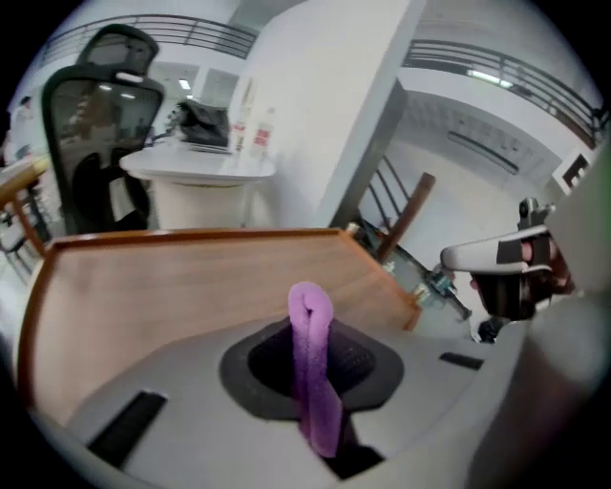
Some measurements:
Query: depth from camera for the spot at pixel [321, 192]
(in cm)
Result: 43.8 cm
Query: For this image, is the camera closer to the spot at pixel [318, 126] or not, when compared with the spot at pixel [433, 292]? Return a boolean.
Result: True
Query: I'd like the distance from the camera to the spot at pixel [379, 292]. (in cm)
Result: 25.6 cm
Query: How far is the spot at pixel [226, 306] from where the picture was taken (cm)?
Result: 14.3 cm
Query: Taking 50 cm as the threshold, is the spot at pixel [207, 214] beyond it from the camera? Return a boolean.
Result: False
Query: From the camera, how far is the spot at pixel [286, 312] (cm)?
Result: 16.7 cm
